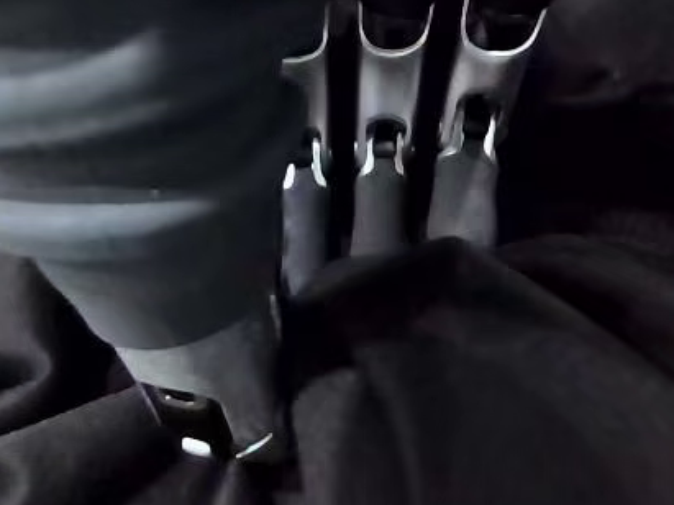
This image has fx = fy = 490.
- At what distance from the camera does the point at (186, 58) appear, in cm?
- approximately 4.9 cm
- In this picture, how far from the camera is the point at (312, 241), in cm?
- approximately 9.5 cm
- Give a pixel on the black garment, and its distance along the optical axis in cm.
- (587, 446), 8.7 cm
